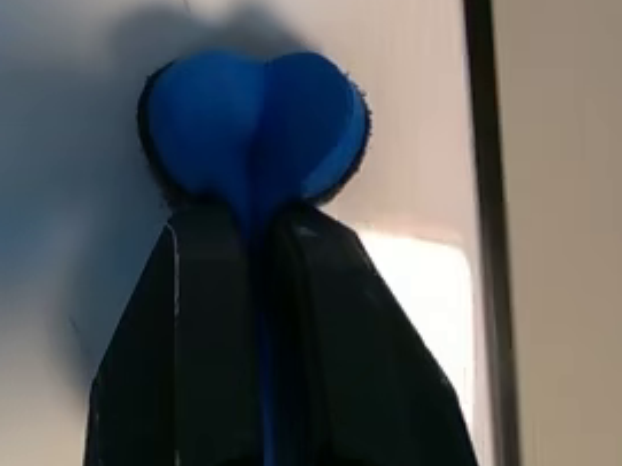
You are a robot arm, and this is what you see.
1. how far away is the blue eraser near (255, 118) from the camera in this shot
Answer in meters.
It's 0.125 m away.
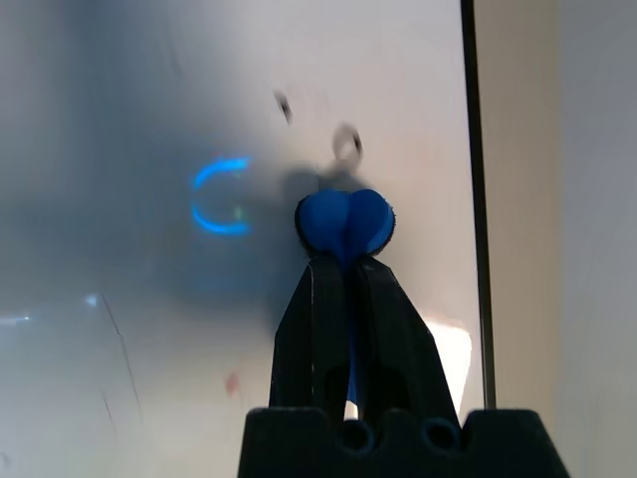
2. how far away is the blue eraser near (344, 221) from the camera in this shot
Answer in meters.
It's 0.123 m away.
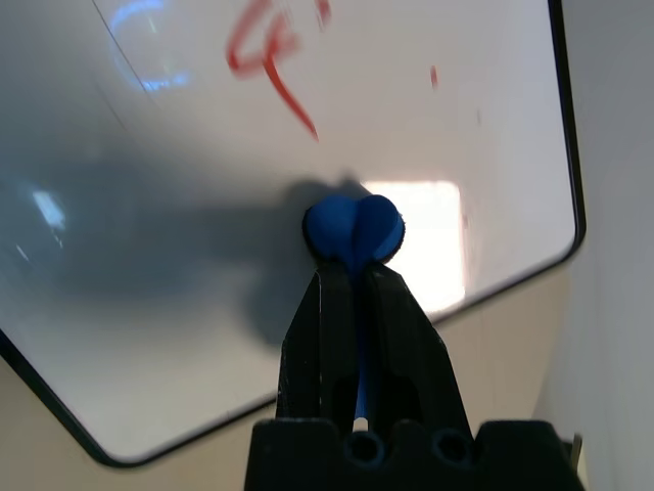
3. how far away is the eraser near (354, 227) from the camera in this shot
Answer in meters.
It's 0.128 m away.
